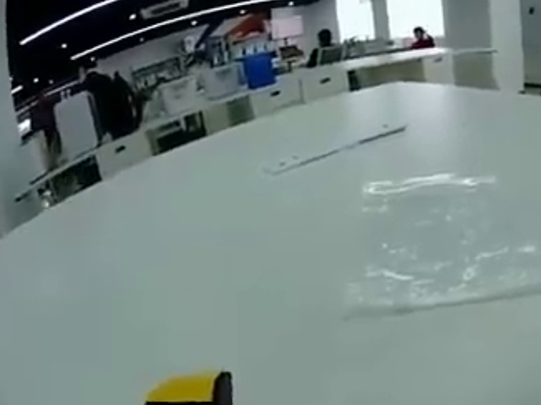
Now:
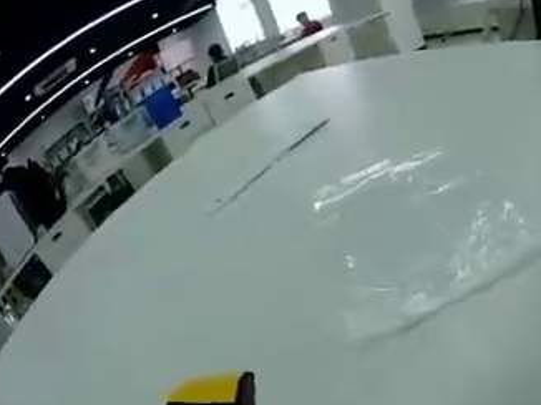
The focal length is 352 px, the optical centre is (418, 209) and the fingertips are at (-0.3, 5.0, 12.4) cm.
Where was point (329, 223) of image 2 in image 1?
[372, 211]
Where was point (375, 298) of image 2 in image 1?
[381, 279]
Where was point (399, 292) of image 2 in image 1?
[406, 282]
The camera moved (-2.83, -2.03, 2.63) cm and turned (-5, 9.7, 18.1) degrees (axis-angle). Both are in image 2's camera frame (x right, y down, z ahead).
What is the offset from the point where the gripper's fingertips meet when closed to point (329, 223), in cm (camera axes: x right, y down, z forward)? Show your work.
In image 1: (372, 211)
Lens distortion: too large to triangulate
Depth ≈ 37.1 cm
Right of the camera ≈ -9.6 cm
Down from the camera ≈ 1.5 cm
From the fingertips = (right, down, depth) - fingertips = (-9.6, 1.5, 37.1) - (-0.3, 5.0, 12.4) = (-9.3, -3.5, 24.7) cm
Would the fingertips close on that exact spot? no
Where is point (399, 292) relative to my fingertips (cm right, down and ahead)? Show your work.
In image 1: (406, 282)
Lens distortion: small
Corrected for the turn = (406, 282) rotated by (5, -9.7, -18.1) degrees = (366, 261)
Shift in x = 366 - 399 = -33 px
Pixels from centre = 366 - 418 = -52 px
Depth = (focal length · move right - pixels from centre · move ahead) / shift = (352 · (-2.83) - (-52) · 2.63) / (-33) = (-996.16 - (-136.76)) / (-33) = -859.4 / (-33) = 26.0 cm
Right of the camera ≈ -1.5 cm
Down from the camera ≈ 6.3 cm
From the fingertips = (right, down, depth) - fingertips = (-1.5, 6.3, 26.0) - (-0.3, 5.0, 12.4) = (-1.2, 1.3, 13.6) cm
Would the fingertips close on that exact spot? no
